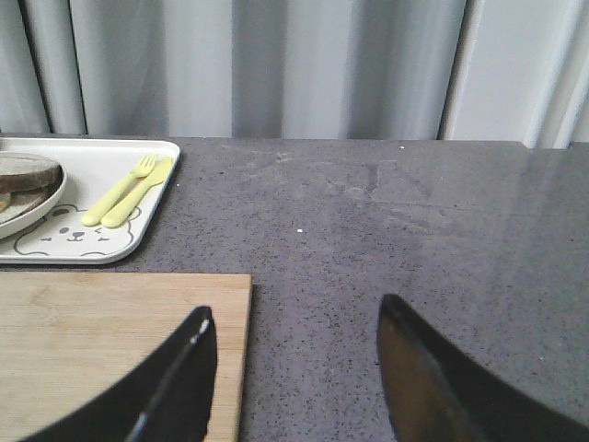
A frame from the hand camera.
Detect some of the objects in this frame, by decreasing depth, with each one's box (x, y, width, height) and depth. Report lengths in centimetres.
- white tray: [0, 137, 179, 127], 59.3 cm
- yellow plastic knife: [100, 157, 73, 71], 48.9 cm
- yellow plastic fork: [81, 155, 76, 72], 48.6 cm
- white plate: [0, 167, 67, 71], 48.5 cm
- brown bread sandwich: [0, 153, 63, 71], 47.1 cm
- wooden cutting board: [0, 272, 251, 170], 33.9 cm

